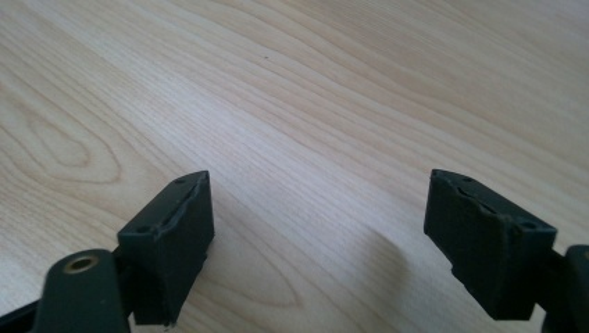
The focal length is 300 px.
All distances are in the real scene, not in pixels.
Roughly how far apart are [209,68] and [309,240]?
3.75 inches

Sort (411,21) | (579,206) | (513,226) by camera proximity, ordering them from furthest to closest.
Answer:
(411,21), (579,206), (513,226)

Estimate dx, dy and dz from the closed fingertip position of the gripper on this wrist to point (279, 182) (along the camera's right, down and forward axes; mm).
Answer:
(-14, 0, 7)

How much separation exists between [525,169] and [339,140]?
9.3 centimetres

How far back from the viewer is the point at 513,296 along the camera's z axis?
6.5cm

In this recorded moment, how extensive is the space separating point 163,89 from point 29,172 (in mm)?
58

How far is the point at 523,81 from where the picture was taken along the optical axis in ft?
0.599

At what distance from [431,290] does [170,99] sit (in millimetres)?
130

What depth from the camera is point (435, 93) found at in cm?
16.3

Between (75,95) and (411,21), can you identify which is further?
(411,21)

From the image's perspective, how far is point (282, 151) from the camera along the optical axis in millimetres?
127

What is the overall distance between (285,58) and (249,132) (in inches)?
2.08

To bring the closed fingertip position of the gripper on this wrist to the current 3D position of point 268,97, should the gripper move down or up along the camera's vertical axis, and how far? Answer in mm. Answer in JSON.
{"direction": "up", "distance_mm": 39}

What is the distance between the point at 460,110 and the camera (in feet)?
0.523

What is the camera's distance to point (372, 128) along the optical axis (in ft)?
0.467

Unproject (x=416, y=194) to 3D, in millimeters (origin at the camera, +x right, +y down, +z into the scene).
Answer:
(51, 12, 127)

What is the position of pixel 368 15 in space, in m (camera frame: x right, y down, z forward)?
(0.048, -0.097, 0.194)

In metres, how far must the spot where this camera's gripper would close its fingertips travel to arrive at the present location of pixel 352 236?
0.023

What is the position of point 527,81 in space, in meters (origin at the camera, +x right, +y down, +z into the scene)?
(0.143, -0.052, 0.183)

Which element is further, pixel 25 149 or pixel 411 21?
pixel 411 21

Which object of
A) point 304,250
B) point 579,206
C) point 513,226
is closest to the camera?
point 513,226

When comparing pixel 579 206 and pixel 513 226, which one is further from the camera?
pixel 579 206

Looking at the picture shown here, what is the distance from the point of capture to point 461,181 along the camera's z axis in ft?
0.271

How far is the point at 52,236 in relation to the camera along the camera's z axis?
9.6 centimetres

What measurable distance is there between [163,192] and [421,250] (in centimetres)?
9.3

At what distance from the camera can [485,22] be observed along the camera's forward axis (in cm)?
21.3

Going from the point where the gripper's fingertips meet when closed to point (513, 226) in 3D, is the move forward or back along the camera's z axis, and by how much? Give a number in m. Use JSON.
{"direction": "back", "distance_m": 0.050}
